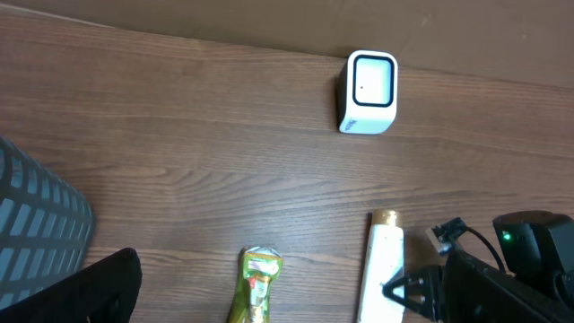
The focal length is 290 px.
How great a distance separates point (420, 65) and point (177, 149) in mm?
510

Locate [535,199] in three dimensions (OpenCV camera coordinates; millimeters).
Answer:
(478, 72, 559)

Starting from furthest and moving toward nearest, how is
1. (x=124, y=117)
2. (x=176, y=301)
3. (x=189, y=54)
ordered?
1. (x=189, y=54)
2. (x=124, y=117)
3. (x=176, y=301)

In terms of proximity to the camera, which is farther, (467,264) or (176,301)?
(176,301)

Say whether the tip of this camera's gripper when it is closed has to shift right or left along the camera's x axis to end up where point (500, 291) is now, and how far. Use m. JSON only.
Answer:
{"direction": "right", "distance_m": 0.049}

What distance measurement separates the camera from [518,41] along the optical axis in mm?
533

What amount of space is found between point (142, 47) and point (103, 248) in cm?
34.9

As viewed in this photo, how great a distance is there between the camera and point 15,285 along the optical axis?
0.25 meters

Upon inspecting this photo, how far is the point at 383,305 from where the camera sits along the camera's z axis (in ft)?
1.36

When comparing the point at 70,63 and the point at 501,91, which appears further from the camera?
the point at 501,91

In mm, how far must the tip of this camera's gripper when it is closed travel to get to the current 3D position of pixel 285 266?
373

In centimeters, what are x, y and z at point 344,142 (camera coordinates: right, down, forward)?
(10.0, -3.7, 52.9)

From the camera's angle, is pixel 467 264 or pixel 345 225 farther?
pixel 345 225

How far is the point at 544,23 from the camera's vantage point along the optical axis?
1.620 feet

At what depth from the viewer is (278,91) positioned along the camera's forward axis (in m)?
0.54

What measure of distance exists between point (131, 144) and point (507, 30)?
2.207 ft

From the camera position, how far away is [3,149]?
0.22m

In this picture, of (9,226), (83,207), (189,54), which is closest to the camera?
(9,226)

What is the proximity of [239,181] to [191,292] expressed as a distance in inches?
6.92

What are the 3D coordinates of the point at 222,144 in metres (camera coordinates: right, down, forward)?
(-0.112, -0.030, 0.489)

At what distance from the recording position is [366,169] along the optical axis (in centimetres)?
51.9

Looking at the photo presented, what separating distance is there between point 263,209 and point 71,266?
0.842 ft

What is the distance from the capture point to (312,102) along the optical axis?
0.54 meters

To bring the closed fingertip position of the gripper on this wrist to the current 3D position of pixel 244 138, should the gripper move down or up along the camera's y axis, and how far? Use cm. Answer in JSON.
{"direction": "up", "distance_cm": 7.5}

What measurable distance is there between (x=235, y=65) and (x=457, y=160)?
18.10 inches

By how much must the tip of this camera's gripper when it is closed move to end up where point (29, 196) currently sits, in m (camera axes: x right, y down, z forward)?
(-0.223, -0.005, 0.153)

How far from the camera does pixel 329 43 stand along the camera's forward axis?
0.56m
